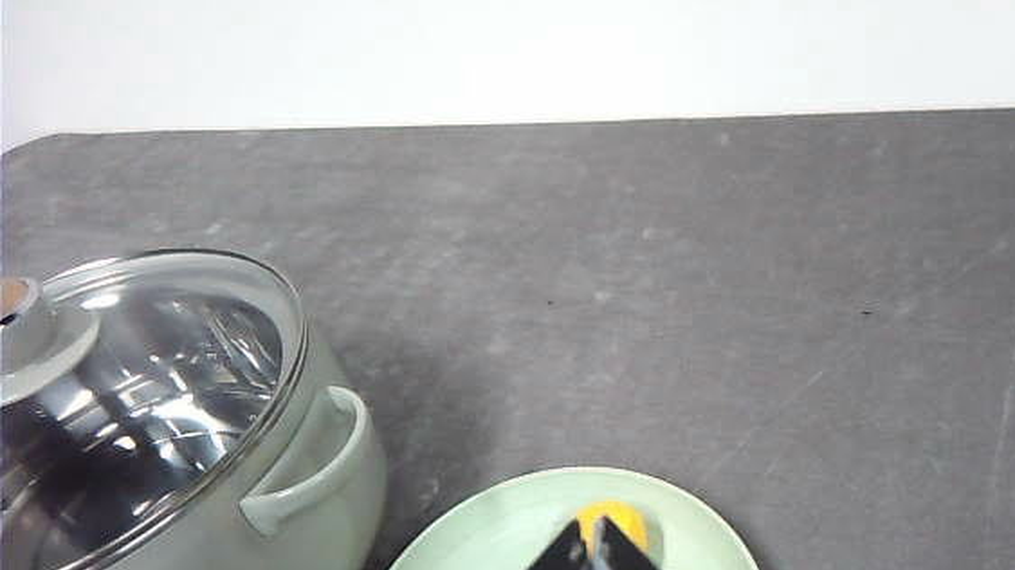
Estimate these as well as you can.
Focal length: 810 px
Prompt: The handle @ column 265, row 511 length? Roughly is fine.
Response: 3 inches

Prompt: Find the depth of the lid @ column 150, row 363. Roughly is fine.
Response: 19 inches

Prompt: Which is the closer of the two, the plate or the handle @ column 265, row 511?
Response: The handle

